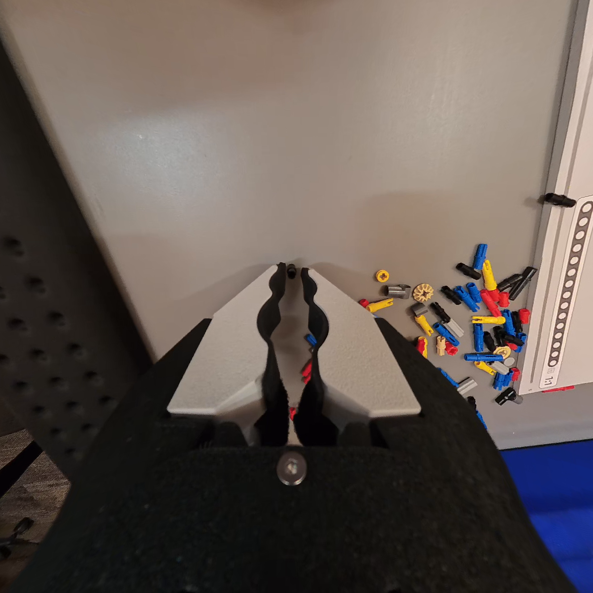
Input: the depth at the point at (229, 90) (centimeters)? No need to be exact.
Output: about 12cm
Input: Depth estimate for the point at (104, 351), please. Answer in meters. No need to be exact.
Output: about 0.16m
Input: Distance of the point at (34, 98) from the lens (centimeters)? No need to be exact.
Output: about 12cm
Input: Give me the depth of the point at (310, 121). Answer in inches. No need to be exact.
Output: about 5in
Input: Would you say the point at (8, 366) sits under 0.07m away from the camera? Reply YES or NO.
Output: NO
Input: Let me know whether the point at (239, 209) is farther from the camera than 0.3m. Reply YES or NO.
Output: NO
